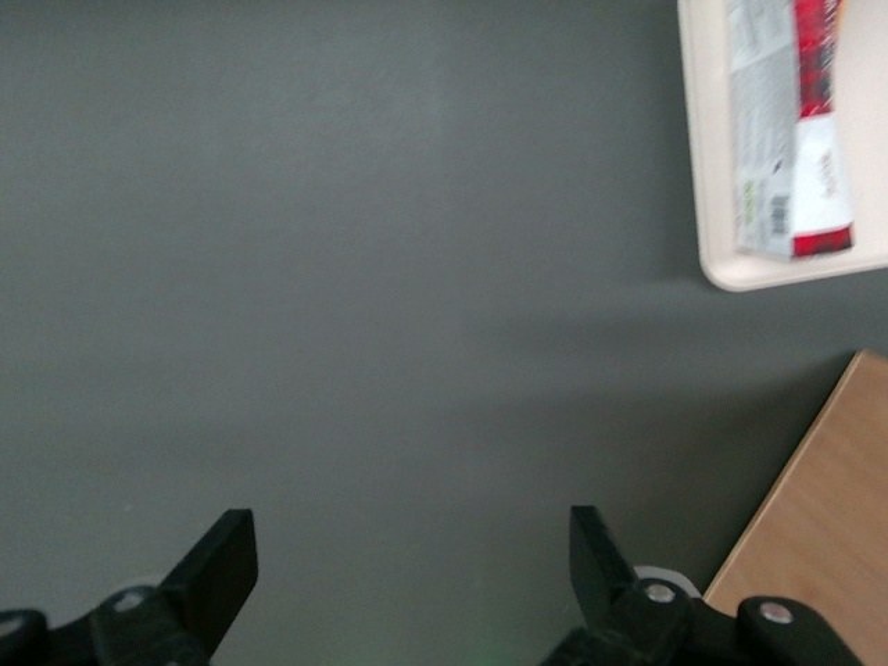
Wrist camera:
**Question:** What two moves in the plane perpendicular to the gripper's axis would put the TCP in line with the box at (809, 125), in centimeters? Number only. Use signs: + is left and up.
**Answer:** [-25.2, 16.0]

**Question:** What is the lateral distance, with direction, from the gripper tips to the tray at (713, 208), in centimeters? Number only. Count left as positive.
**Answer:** -23.8

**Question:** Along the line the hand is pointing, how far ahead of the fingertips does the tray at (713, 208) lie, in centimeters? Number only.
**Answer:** 31.0

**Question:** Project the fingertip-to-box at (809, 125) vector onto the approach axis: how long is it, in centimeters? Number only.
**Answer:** 21.8

